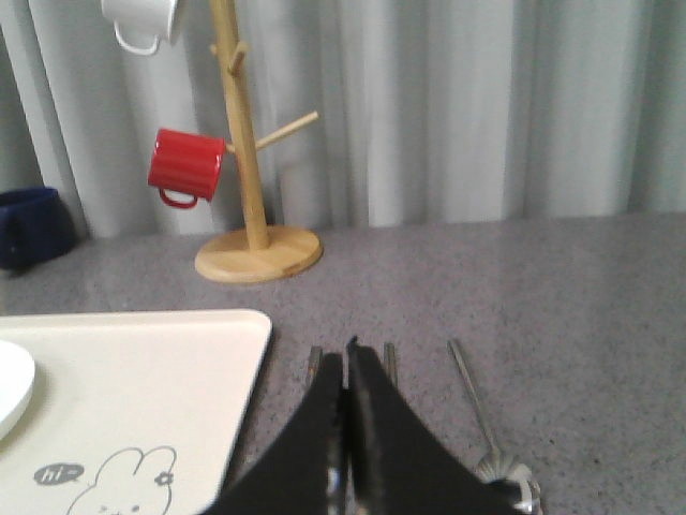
To centre the round white plate seen at (17, 367) in the photo, should the round white plate seen at (17, 367) be slid right or left, as seen from the camera? right
If you swept your gaze across the photo from one side edge to the other, which edge, right or left, should you start from to reach the spoon seen at (498, 469) as early as possible? right
